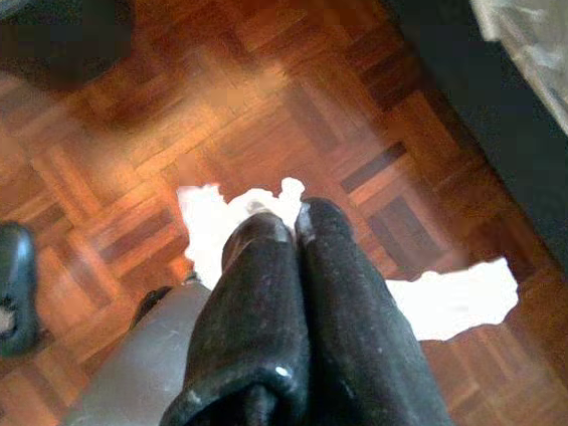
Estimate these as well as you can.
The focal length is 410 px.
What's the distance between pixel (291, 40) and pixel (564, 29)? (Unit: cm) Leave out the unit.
37.2

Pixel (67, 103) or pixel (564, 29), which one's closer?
pixel (564, 29)

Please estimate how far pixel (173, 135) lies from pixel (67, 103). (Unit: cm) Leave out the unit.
17.3

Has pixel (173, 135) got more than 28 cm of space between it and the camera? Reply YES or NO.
YES

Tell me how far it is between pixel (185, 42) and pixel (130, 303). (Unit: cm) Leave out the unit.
42.6

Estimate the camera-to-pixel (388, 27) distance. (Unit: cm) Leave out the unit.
63.9

